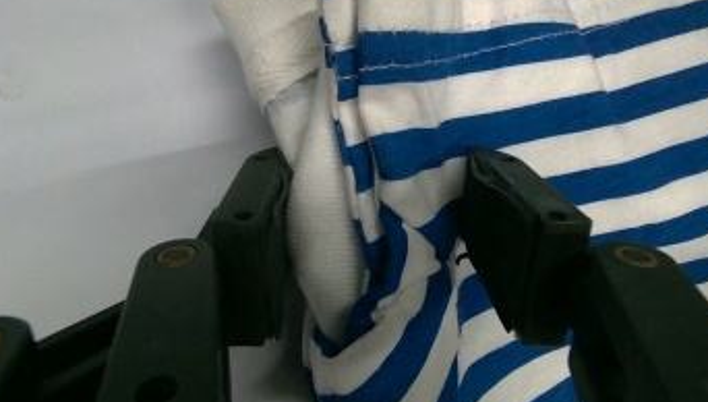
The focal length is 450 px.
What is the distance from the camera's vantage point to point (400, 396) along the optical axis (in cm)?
7.7

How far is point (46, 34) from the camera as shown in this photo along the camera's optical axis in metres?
0.092

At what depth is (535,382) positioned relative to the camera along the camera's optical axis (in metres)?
0.105

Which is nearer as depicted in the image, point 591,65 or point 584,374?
point 584,374

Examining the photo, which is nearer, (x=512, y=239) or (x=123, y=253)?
(x=512, y=239)

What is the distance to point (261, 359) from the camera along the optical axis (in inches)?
4.17

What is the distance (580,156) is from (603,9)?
0.128ft

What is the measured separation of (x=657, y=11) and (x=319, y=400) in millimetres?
122

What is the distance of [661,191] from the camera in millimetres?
109

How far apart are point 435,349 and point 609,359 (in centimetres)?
2.9

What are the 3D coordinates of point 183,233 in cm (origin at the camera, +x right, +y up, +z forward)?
(-3.8, -0.7, 10.0)

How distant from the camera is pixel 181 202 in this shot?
10.0 cm

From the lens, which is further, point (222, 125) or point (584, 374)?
point (222, 125)

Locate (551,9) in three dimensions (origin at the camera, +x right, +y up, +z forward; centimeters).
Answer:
(4.4, 4.3, 9.8)

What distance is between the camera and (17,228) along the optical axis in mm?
89

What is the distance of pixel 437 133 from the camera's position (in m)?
0.087

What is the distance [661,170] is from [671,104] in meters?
0.017
